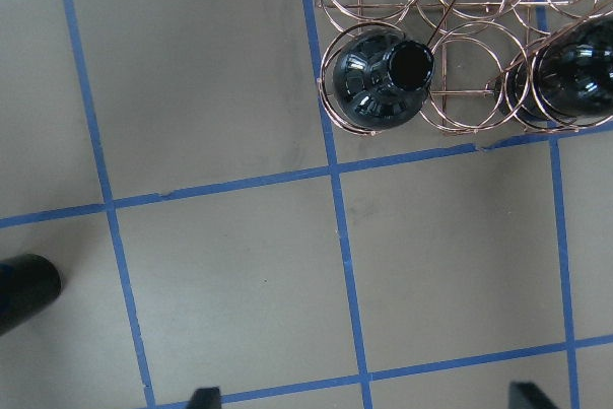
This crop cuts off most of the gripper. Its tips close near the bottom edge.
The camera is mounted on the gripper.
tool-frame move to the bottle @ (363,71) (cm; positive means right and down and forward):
(1.3, -14.1, 18.0)
